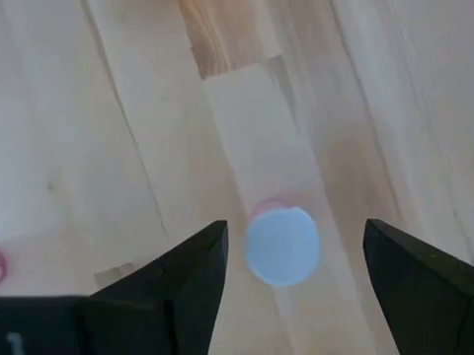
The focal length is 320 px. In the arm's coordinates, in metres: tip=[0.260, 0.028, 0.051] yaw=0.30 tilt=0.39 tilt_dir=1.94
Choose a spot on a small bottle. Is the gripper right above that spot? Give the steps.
Small bottle: pixel (281, 251)
Going straight down, the gripper lands at: (298, 235)
Error right in the picture ≈ -0.006 m
Error up in the picture ≈ -0.006 m
Picture right, in the arm's axes = (cos(yaw), sin(yaw)) = (cos(0.30), sin(0.30)) = (0.955, 0.296)
Picture up, in the arm's axes = (-sin(yaw), cos(yaw)) = (-0.296, 0.955)
Move = error right × picture right + error up × picture up = -0.006 × (0.955, 0.296) + (-0.006) × (-0.296, 0.955) = (-0.004, -0.008) m
Target = tip + move = (0.260, 0.028) + (-0.004, -0.008) = (0.256, 0.020) m
Length of the move = √((-0.004)² + (-0.008)²) = 0.009 m
Lined up (within 0.02 m)? 0.009 < 0.02, so yes
